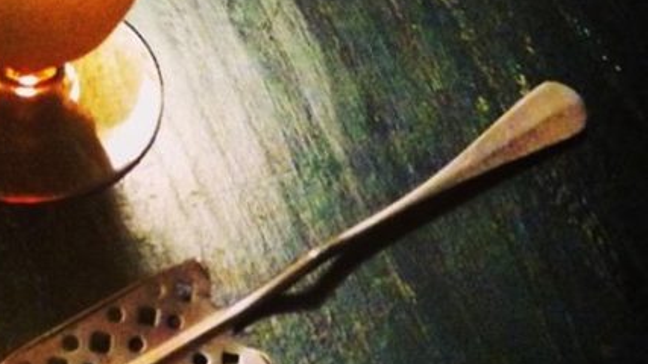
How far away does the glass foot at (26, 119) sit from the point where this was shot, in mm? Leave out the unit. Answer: 346
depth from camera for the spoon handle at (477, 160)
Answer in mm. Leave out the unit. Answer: 339
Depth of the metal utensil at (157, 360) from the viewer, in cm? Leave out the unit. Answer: 30.7
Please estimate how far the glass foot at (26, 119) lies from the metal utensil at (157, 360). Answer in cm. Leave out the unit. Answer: 6.4
